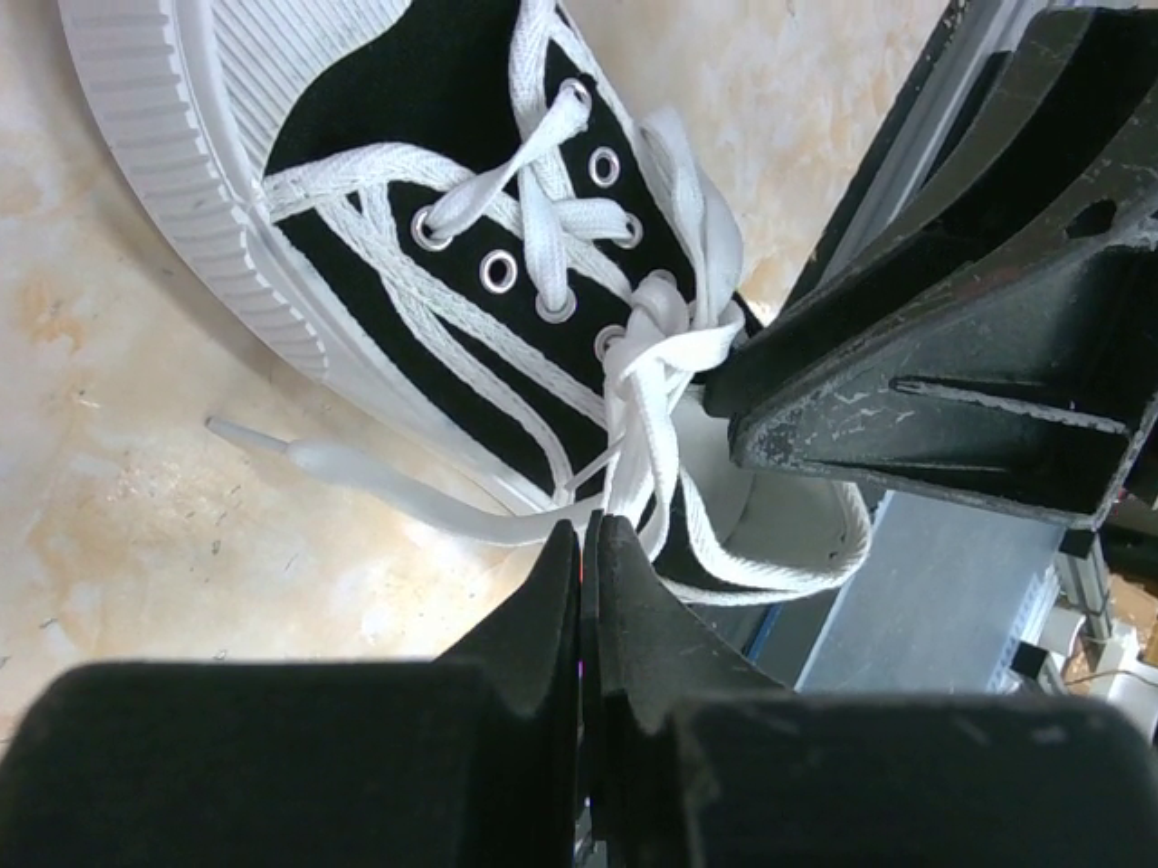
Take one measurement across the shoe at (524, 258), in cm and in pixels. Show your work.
True span: about 10.2 cm
Edges: (293, 364), (702, 177)
Span in the image = sqrt((702 - 293)^2 + (364 - 177)^2) = 450 px
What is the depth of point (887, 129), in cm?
36.1
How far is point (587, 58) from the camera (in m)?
0.167
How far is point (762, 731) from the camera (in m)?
0.032
